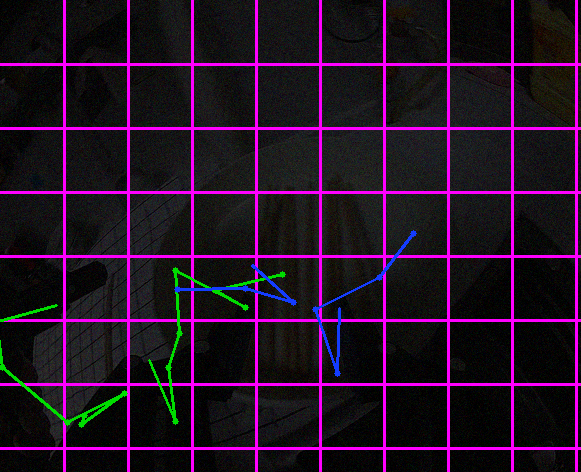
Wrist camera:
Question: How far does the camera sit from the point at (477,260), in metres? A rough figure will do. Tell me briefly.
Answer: Around 0.21 m.

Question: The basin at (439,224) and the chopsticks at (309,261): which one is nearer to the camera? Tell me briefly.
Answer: The basin, it seems.

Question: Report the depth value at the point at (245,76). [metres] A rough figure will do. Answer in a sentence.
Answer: I'd estimate 0.27 m.

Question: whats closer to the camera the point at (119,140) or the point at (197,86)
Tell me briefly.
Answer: Closer: the point at (197,86)

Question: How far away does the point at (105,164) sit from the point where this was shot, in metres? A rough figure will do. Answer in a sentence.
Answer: It's roughly 0.43 m from the lens.

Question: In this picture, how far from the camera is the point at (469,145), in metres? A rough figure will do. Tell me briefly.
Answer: Depth: 0.30 m.

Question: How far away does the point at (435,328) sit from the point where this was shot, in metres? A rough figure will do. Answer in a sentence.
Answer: The point at (435,328) sits about 0.12 m away.

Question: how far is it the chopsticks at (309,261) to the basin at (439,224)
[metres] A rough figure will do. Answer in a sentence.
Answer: I get 0.13 m.

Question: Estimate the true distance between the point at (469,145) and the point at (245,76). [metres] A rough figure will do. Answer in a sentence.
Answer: I get 0.38 m.

